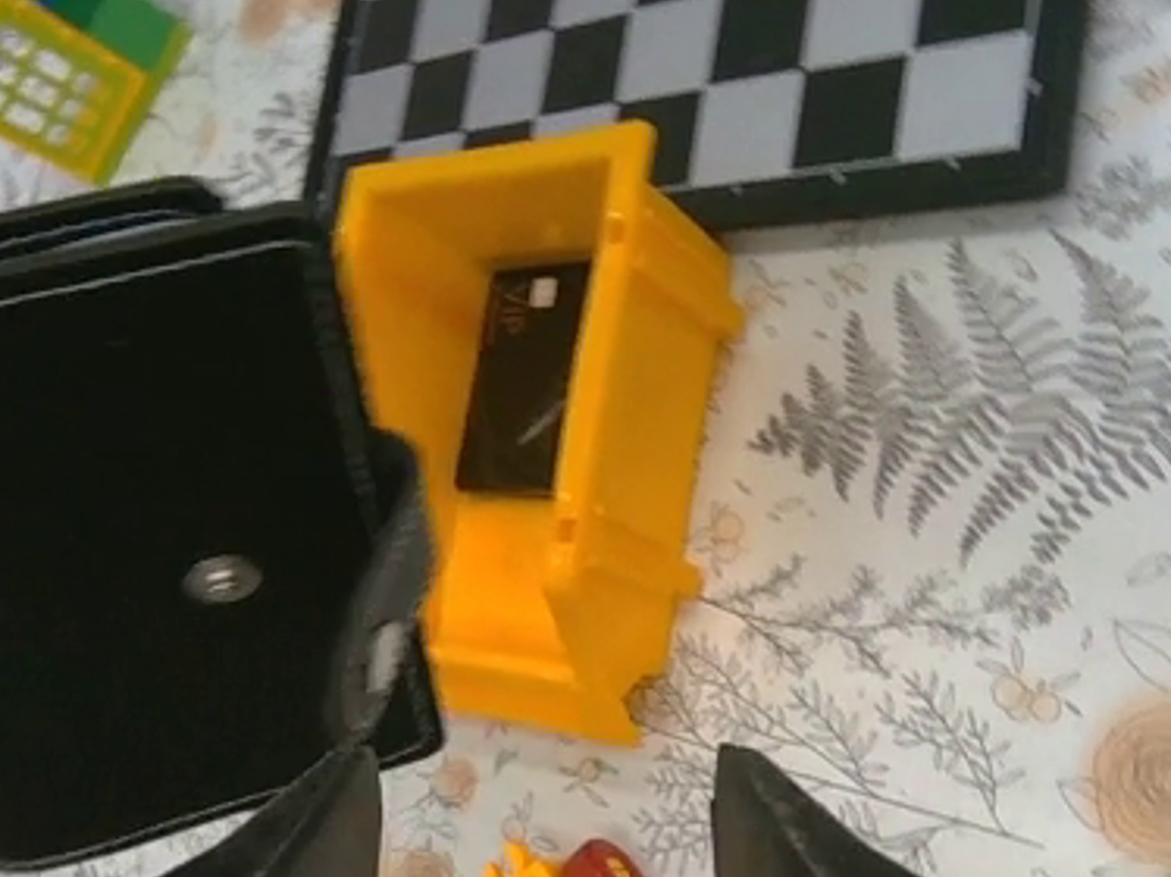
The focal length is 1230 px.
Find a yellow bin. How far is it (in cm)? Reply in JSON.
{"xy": [565, 584], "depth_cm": 34.1}
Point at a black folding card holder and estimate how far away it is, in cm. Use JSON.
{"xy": [92, 396], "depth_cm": 14.2}
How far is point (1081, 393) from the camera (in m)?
0.35
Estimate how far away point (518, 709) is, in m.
0.40
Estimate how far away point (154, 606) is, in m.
0.17
